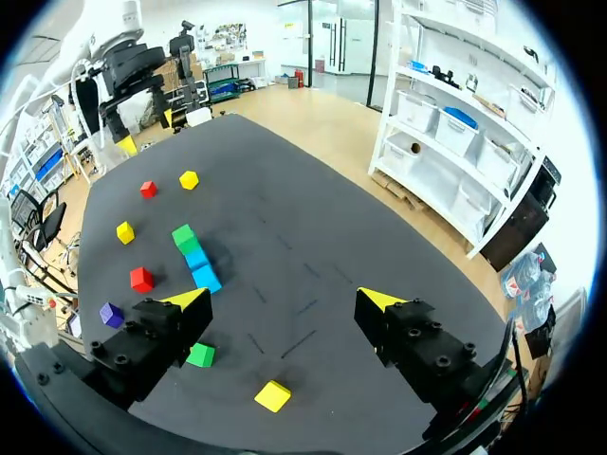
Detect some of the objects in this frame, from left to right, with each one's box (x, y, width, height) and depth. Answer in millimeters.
1. yellow cube: [117, 221, 18, 24]; 310 mm
2. red cube: [130, 267, 24, 26]; 244 mm
3. red cube: [140, 181, 17, 17]; 394 mm
4. green cube: [172, 224, 28, 32]; 264 mm
5. yellow cube: [179, 171, 20, 19]; 412 mm
6. blue cube: [185, 246, 25, 26]; 276 mm
7. green cube: [186, 343, 29, 25]; 185 mm
8. blue cube: [193, 264, 29, 30]; 258 mm
9. white plastic bin: [383, 133, 38, 43]; 1269 mm
10. white plastic bin: [396, 91, 41, 42]; 958 mm

